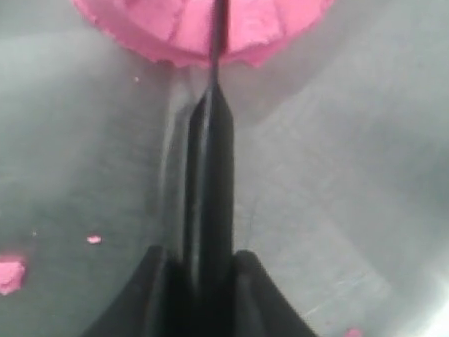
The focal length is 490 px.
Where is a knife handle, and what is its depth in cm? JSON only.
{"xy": [208, 185], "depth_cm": 10.8}
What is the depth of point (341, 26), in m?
0.132
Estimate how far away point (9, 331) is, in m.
0.130
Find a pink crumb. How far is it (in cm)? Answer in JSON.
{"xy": [4, 274], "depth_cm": 12.8}
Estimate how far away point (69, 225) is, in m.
0.129
